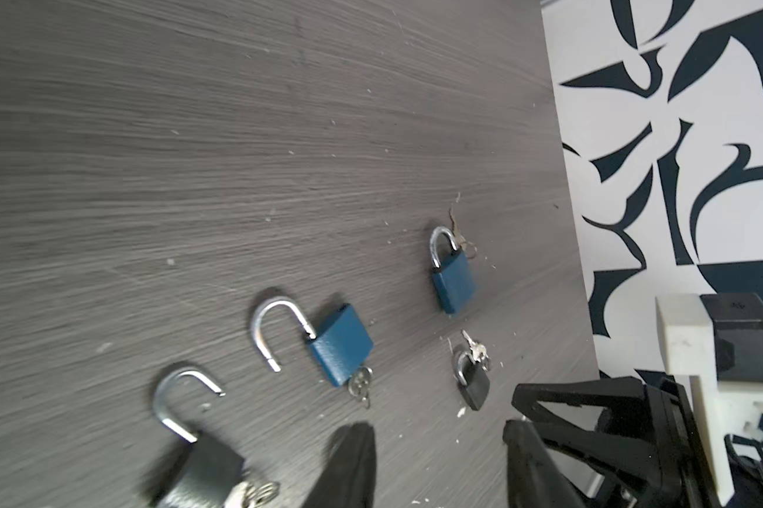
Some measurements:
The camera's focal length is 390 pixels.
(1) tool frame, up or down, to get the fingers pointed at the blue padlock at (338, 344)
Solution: down
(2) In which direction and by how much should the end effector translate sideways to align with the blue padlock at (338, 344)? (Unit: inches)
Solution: left: 2.4 inches
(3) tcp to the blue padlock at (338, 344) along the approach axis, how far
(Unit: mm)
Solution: 132 millimetres
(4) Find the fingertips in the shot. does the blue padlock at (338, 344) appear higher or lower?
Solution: higher
